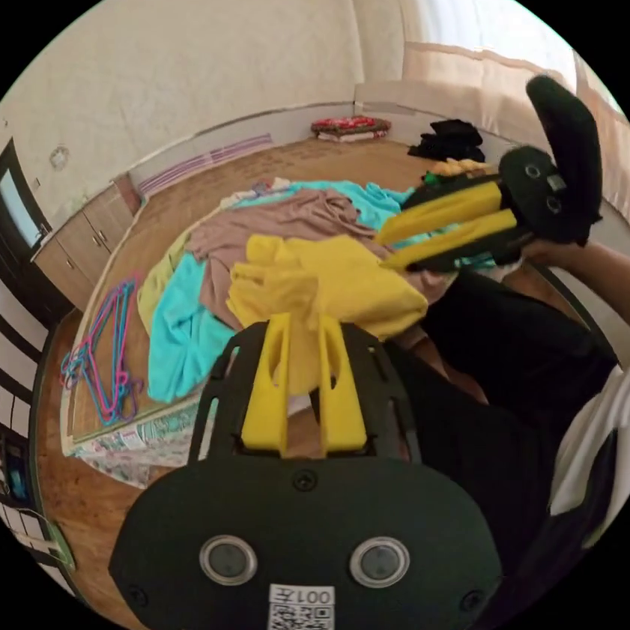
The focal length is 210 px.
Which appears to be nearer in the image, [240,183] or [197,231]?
[197,231]

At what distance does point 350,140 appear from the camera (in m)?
1.460

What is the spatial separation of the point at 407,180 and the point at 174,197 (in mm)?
1470

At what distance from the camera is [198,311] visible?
0.375 m

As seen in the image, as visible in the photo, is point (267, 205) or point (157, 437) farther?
point (267, 205)

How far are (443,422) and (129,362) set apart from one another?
59.1 centimetres

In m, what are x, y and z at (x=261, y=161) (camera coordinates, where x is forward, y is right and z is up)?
(1.307, -0.391, 1.148)

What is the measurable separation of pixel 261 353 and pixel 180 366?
297 millimetres

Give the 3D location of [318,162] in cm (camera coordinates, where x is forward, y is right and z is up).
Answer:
(107.0, 2.6, 91.0)

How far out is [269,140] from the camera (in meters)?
1.589

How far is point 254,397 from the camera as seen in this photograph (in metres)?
0.074

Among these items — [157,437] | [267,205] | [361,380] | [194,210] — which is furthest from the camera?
[194,210]

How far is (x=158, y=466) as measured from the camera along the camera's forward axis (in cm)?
37.2

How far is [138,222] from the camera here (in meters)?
1.032

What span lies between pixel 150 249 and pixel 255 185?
52.3 cm

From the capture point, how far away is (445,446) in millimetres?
155

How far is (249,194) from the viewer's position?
2.353 feet

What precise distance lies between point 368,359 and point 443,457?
0.519 ft

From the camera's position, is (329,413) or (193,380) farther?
(193,380)

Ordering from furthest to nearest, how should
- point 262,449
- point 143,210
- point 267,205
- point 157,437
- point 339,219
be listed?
point 143,210
point 267,205
point 339,219
point 157,437
point 262,449

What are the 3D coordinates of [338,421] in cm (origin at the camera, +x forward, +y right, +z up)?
(6.7, 0.8, -3.6)

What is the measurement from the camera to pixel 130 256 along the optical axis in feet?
2.320

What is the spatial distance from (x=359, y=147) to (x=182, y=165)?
1537 mm
